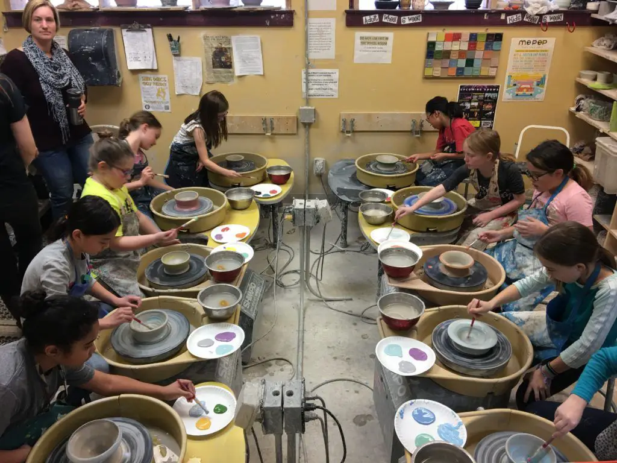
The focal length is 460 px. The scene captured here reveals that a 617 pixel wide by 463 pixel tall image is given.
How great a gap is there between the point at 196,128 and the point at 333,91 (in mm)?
1447

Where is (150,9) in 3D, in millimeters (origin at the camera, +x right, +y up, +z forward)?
(-1394, 1959, 4102)

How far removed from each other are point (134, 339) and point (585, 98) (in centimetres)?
432

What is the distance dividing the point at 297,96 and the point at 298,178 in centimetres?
85

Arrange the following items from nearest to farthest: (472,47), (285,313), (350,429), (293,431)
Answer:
(293,431)
(350,429)
(285,313)
(472,47)

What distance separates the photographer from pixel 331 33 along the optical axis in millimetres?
4207

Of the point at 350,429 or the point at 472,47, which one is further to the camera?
the point at 472,47

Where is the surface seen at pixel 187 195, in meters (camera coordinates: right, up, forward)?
(-0.87, 0.26, 3.31)

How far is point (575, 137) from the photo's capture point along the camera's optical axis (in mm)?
4535

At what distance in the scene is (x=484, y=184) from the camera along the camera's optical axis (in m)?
3.27

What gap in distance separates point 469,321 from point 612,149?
2274 millimetres

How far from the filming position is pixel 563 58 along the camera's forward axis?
4246mm

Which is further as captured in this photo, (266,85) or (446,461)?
(266,85)

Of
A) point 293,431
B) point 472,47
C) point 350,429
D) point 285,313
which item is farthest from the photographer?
point 472,47

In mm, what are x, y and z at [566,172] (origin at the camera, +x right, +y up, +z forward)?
(1457, 332, 2623)

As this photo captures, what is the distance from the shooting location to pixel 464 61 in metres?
4.25

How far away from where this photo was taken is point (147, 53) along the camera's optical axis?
14.0ft

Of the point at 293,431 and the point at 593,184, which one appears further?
the point at 593,184

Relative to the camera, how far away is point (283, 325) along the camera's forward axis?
325 cm

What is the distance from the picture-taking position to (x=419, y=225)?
316 centimetres

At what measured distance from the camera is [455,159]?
3953mm

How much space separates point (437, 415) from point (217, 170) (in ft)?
8.40

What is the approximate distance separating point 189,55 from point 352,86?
155 cm
